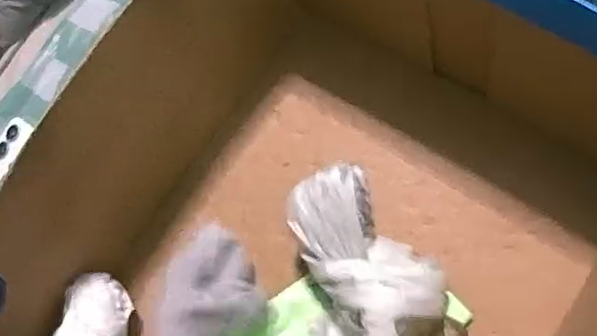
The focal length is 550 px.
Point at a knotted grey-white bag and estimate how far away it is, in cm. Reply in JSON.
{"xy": [356, 247], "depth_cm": 23.3}
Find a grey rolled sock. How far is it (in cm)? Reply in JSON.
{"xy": [205, 296], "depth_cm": 22.2}
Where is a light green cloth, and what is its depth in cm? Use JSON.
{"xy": [285, 311], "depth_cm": 26.8}
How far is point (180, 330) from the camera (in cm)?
22.1
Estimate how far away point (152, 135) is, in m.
0.27
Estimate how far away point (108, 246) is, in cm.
29.0
